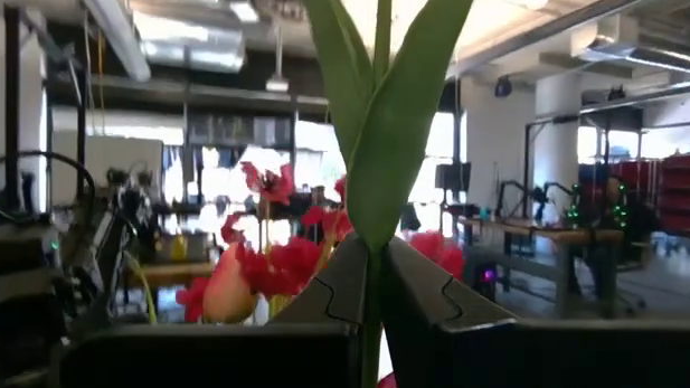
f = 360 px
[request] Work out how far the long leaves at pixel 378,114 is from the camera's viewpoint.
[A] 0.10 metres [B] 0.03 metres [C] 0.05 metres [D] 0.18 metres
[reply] [A]
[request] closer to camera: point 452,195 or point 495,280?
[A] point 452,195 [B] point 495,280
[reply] [B]
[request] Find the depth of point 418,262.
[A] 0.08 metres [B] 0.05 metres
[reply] [A]
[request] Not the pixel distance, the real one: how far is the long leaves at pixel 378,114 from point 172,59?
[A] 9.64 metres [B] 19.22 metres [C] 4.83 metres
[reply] [C]
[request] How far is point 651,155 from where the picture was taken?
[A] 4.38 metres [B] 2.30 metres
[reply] [A]
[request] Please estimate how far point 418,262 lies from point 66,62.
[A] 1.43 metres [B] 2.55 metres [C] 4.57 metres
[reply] [B]
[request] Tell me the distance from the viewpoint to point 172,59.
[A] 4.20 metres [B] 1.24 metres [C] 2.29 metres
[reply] [A]
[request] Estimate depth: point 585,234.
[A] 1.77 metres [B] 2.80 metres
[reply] [B]
